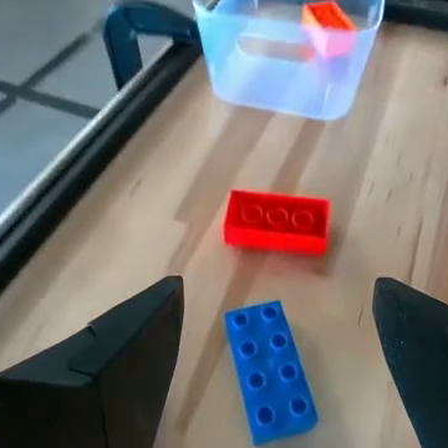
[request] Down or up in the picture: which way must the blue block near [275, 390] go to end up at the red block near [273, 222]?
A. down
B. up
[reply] B.
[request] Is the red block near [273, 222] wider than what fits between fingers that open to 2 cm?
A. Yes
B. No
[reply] A.
